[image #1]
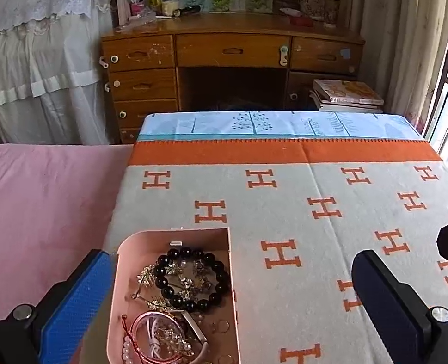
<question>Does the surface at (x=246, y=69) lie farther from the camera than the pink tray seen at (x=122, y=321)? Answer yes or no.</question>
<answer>Yes.</answer>
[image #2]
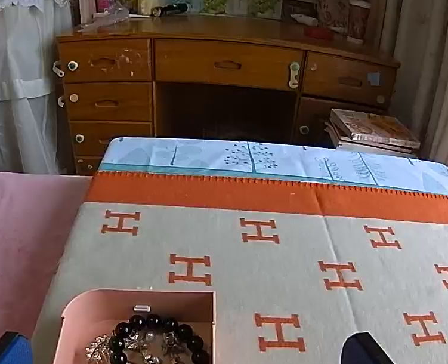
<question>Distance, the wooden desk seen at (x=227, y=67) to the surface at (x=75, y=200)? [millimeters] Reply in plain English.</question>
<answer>Straight-line distance, the wooden desk seen at (x=227, y=67) to the surface at (x=75, y=200): 720 millimetres.</answer>
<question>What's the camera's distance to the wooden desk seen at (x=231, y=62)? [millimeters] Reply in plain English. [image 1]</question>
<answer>Along the camera's viewing axis, the wooden desk seen at (x=231, y=62) is 1152 millimetres out.</answer>
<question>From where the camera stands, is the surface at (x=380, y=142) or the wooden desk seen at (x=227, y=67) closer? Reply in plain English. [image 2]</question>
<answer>In the comparison between the surface at (x=380, y=142) and the wooden desk seen at (x=227, y=67), the closer to the camera is the surface at (x=380, y=142).</answer>
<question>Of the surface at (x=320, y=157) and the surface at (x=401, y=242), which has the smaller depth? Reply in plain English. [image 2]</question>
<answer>Checking the surface at (x=320, y=157) against the surface at (x=401, y=242), the one with less depth is the surface at (x=401, y=242).</answer>
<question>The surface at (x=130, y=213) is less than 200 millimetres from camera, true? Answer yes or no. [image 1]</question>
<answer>No.</answer>
